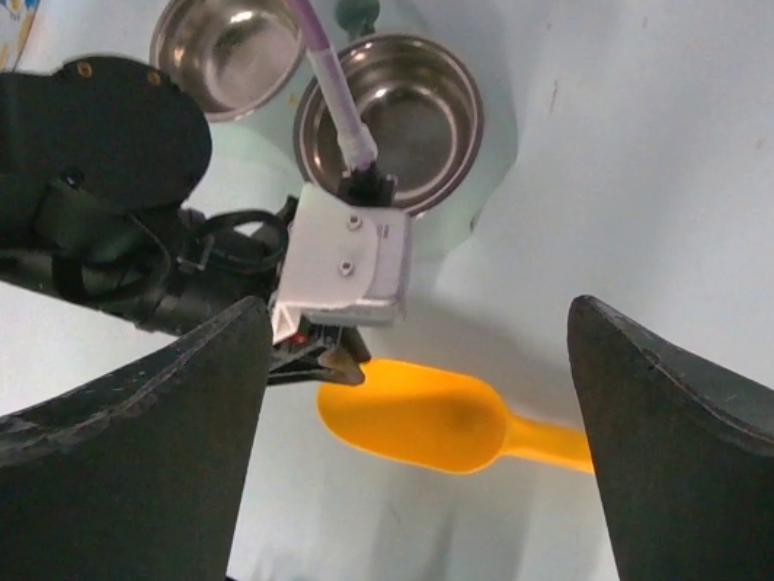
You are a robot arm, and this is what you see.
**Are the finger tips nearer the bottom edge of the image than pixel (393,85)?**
yes

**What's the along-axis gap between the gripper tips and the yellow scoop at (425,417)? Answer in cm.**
about 8.1 cm

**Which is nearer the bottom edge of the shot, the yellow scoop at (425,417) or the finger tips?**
the yellow scoop at (425,417)

